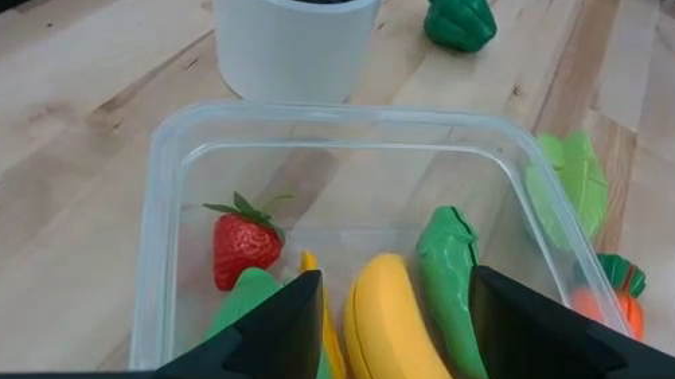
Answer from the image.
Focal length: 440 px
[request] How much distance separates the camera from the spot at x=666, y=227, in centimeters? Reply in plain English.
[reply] The distance from the camera to the spot at x=666, y=227 is 28.5 centimeters.
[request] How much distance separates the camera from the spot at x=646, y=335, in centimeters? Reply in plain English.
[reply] The distance from the camera to the spot at x=646, y=335 is 23.2 centimeters.
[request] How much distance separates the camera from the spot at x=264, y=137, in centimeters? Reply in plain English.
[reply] The distance from the camera to the spot at x=264, y=137 is 18.3 centimeters.
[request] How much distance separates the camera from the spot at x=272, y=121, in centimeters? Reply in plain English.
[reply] The distance from the camera to the spot at x=272, y=121 is 17.9 centimeters.
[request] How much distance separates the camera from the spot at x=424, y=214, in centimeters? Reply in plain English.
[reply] The distance from the camera to the spot at x=424, y=214 is 25.0 centimeters.
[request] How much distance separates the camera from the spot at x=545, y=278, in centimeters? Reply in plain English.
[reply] The distance from the camera to the spot at x=545, y=278 is 18.4 centimeters.
